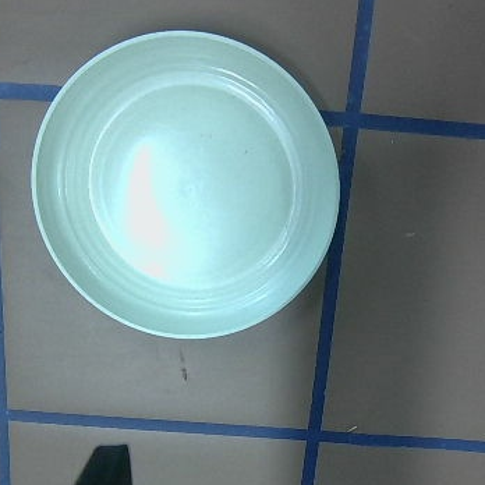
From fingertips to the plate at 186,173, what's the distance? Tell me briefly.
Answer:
Something like 0.312 meters.
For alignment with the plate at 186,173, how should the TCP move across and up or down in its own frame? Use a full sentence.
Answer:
It's 0.080 meters to the left and 0.062 meters up in the gripper's frame.
